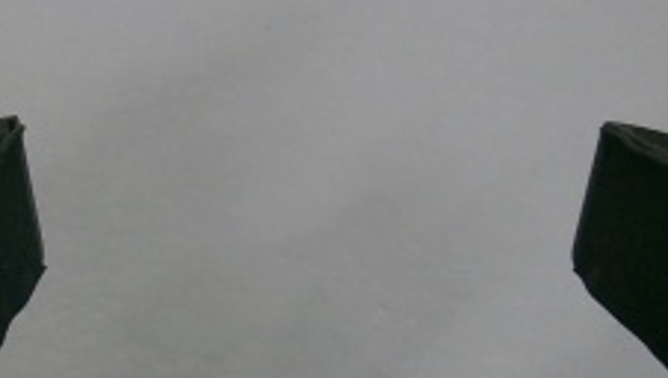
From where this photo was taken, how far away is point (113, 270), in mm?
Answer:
Approximately 161 millimeters.
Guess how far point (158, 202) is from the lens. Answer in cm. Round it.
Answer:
Approximately 17 centimeters.
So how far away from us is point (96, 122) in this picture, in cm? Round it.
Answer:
Approximately 18 centimeters.
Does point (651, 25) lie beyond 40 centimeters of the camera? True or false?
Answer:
False.
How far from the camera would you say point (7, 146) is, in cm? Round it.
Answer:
Approximately 8 centimeters.
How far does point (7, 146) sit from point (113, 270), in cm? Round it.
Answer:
Approximately 8 centimeters.
